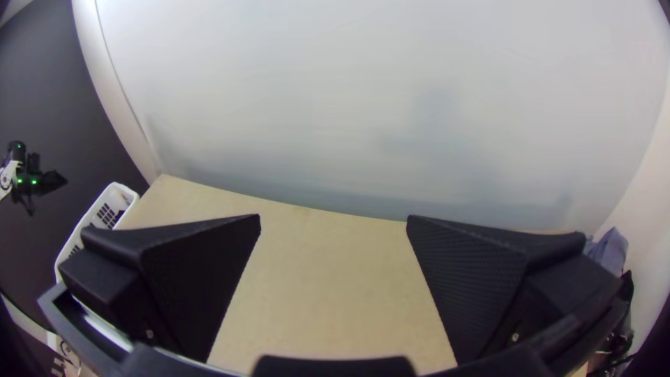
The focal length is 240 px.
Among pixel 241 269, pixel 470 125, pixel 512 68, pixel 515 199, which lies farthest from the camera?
pixel 515 199

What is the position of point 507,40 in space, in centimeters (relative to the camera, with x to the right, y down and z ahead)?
(27.3, -18.9, 27.1)

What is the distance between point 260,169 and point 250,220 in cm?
60.6

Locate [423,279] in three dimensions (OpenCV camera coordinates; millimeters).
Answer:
(141, 193, 334)

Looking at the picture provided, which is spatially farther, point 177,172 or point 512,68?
point 177,172

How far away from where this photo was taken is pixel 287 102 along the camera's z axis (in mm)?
495

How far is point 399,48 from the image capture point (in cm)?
35.1

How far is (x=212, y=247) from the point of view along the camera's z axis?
67mm

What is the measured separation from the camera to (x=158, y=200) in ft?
1.927

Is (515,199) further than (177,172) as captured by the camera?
No

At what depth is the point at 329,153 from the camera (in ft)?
1.801

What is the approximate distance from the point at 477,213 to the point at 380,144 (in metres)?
0.310

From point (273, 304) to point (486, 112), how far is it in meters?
0.497

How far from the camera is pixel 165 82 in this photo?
58.9cm

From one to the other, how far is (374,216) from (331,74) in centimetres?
39.3

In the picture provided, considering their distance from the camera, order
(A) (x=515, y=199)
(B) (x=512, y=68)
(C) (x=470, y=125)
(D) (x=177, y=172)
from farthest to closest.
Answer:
1. (D) (x=177, y=172)
2. (A) (x=515, y=199)
3. (C) (x=470, y=125)
4. (B) (x=512, y=68)

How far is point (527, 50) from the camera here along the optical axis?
0.264 m

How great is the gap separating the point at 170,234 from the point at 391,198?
0.555m

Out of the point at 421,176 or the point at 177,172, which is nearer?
the point at 421,176

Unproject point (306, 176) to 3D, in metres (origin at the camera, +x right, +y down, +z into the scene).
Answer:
(-0.077, 0.045, 0.627)

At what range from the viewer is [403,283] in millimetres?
336

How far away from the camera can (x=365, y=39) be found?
0.359 m

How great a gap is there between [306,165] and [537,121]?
1.754 feet
